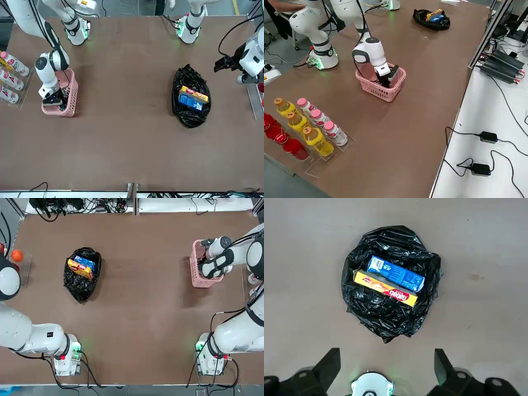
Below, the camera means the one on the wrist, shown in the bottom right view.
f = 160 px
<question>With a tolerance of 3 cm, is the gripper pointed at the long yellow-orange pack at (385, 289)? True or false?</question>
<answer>false</answer>
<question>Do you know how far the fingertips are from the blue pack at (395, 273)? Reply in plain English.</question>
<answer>The blue pack at (395, 273) sits 36.8 cm from the gripper's fingertips.</answer>
